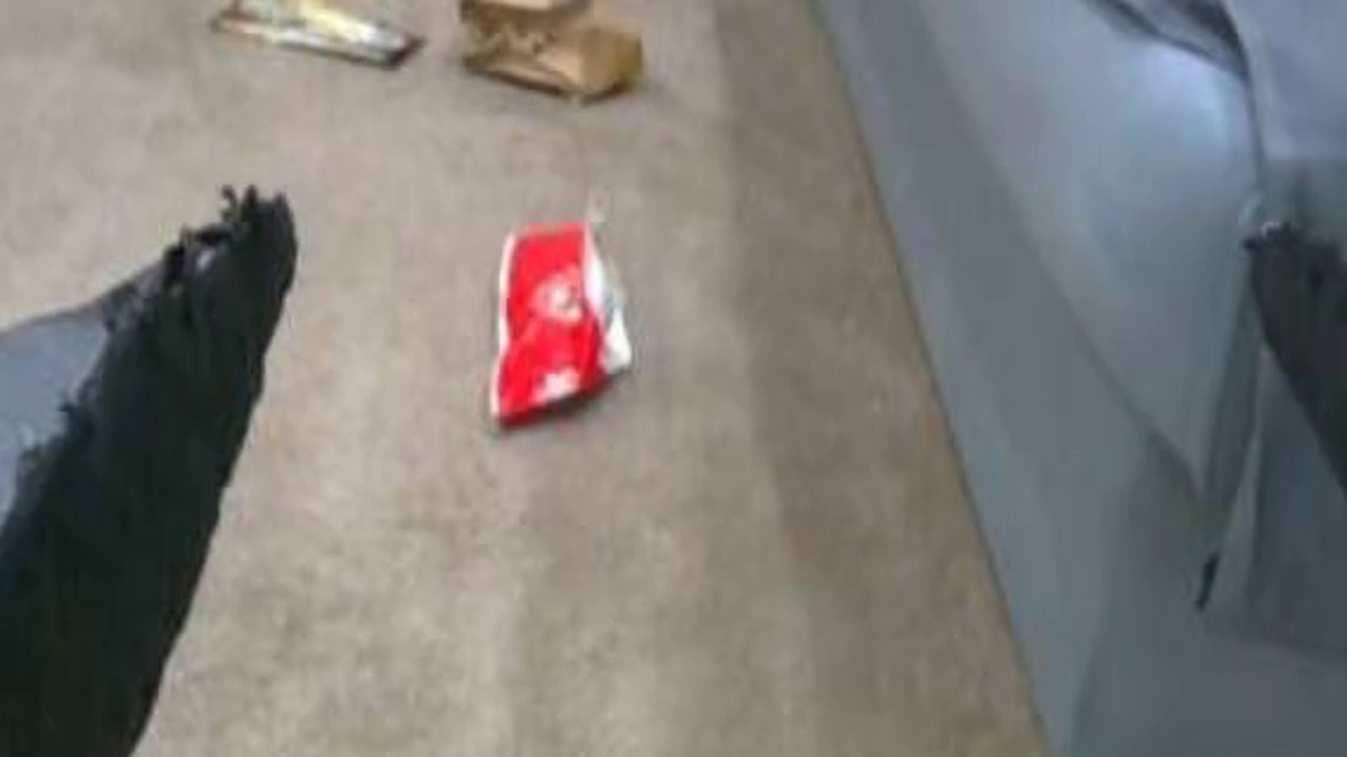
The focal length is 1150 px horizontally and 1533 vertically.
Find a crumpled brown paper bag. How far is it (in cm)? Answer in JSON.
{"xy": [552, 46], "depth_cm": 112.8}
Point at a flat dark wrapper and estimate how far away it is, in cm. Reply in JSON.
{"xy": [318, 29], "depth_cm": 118.3}
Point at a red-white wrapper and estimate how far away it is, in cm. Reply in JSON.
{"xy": [559, 320], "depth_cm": 80.7}
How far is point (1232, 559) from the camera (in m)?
0.450
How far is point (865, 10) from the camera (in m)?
0.977
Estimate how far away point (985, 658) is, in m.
0.659
